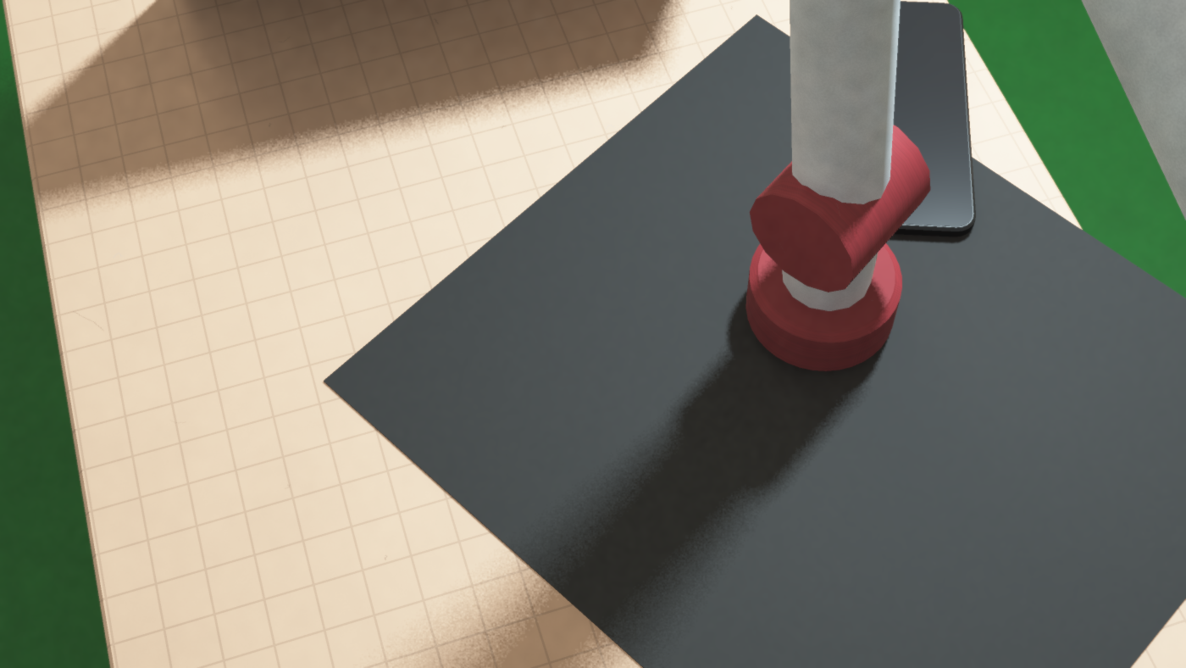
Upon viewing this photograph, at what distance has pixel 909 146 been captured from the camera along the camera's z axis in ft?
2.333

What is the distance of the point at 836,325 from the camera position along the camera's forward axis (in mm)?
761

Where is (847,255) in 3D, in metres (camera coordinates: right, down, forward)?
(0.112, -0.034, 0.694)

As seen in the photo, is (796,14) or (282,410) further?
(282,410)

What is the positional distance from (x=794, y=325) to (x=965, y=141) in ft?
0.554

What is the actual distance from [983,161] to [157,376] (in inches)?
17.73

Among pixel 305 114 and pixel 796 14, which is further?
pixel 305 114

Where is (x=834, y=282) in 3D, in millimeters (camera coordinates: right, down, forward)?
(110, -23, 717)

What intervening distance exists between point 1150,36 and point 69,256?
590mm

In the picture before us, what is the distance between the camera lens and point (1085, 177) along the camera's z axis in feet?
6.250

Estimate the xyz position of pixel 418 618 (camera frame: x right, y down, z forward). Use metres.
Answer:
(-0.080, 0.131, 0.725)

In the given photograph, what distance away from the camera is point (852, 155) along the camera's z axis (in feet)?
2.196

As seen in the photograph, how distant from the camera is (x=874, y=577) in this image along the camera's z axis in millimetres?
730

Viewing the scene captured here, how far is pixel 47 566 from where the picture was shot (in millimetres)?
1666

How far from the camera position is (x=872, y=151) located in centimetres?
67.2

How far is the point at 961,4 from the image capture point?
2055mm

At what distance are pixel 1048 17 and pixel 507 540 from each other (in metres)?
1.528

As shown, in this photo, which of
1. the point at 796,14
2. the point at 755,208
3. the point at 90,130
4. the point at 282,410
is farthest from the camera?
the point at 90,130

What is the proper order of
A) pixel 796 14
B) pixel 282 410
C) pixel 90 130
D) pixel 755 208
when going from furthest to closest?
pixel 90 130 > pixel 282 410 > pixel 755 208 > pixel 796 14

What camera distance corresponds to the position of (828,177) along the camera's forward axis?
0.682 meters

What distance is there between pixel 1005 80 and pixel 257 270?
138.1 cm

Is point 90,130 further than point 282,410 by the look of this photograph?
Yes

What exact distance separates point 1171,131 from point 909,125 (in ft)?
1.384
